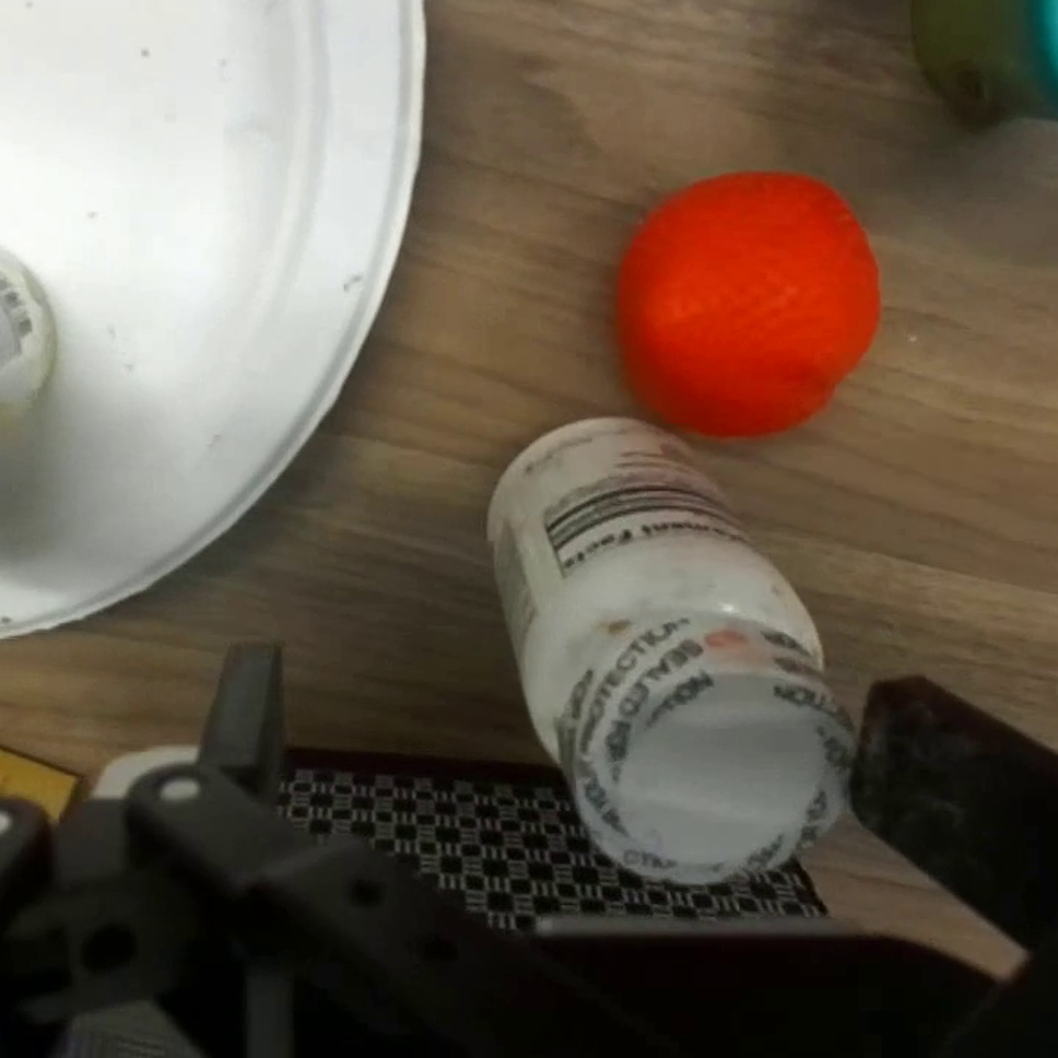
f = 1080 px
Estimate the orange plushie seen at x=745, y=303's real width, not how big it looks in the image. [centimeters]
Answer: Approximately 4.3 cm.
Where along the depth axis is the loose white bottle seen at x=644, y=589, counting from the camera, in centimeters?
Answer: It's about 15.1 cm away.
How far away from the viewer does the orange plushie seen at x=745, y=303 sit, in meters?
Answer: I'd estimate 0.168 m.
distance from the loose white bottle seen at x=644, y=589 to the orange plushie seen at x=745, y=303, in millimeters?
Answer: Around 51 mm.
